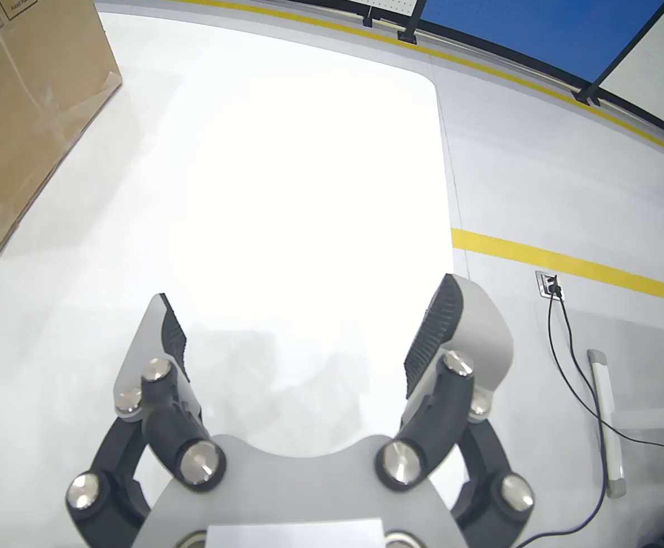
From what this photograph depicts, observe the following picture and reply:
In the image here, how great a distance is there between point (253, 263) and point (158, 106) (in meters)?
0.218

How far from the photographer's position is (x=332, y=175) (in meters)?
0.265

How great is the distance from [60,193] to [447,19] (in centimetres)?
265.3

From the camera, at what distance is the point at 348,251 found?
23.4cm

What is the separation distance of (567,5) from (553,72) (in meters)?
0.497

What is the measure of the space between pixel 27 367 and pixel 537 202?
1.807 metres

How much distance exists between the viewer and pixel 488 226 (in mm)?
1239

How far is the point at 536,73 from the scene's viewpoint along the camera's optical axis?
208.3cm

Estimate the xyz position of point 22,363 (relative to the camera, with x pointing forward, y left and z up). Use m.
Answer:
(0.156, 0.205, -0.061)

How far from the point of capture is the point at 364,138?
0.295m

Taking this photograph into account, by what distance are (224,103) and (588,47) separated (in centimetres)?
304.0

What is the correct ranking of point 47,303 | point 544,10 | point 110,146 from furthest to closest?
point 544,10
point 110,146
point 47,303

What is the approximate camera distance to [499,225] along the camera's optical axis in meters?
1.259

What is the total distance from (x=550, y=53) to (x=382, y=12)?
53.48 inches

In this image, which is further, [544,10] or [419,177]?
[544,10]

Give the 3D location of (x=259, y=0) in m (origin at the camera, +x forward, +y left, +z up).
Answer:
(1.860, 0.565, 2.143)

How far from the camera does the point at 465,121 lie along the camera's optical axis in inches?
62.41

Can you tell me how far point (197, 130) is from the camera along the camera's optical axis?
26.0 centimetres

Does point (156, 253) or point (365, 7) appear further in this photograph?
point (365, 7)

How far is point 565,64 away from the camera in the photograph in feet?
6.492

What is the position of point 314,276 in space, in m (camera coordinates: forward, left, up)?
(0.220, 0.015, -0.003)

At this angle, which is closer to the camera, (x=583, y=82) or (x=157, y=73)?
(x=157, y=73)

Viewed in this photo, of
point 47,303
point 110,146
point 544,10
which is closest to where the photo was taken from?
point 47,303
